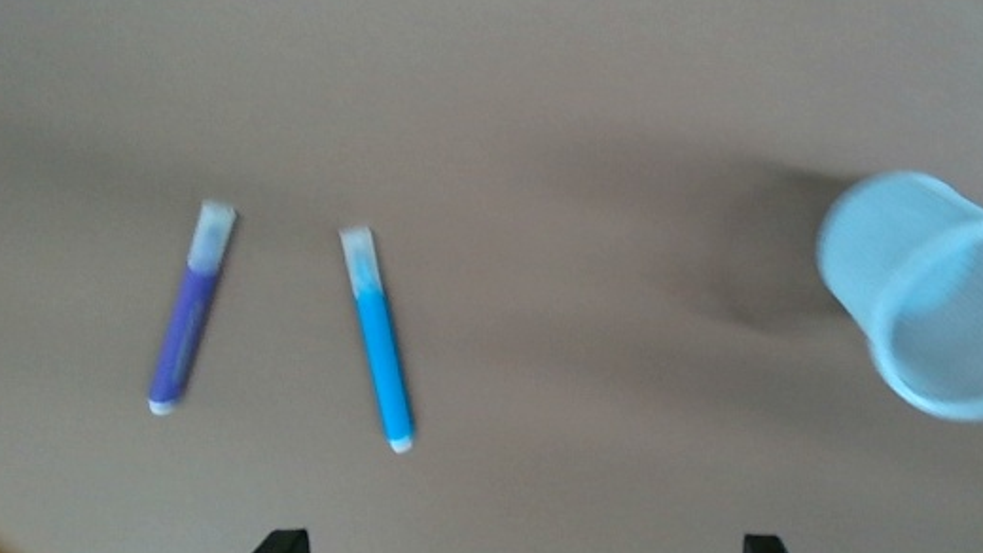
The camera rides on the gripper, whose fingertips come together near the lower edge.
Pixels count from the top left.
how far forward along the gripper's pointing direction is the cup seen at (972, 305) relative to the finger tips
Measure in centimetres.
21.4cm
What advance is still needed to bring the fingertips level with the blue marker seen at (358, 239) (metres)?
0.234m
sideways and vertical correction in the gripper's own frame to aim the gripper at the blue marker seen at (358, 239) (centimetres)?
left 10.6cm / up 5.7cm
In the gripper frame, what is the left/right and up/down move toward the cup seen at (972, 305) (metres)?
right 0.213m / up 0.024m
